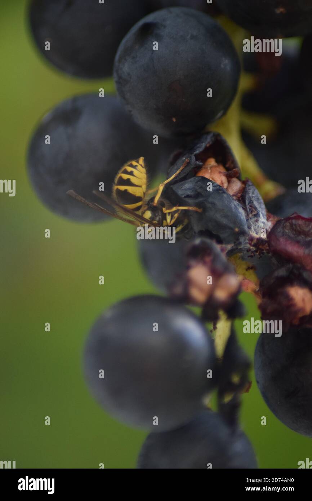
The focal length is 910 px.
is the camera less than 10 inches away from the wasp at (139, 200)
Answer yes or no.

yes

is the camera less than 2 inches away from point (152, 375)
Answer yes or no.

no

is the camera less than 3 inches away from the dark purple grape at (150, 363)
Answer yes or no.

no

is the camera less than 10 inches away from point (296, 408)
Answer yes or no.

yes

is the camera less than 10 inches away from point (286, 399)
Answer yes or no.

yes

is the camera less than 3.7 inches away from point (253, 201)
Answer yes or no.

no

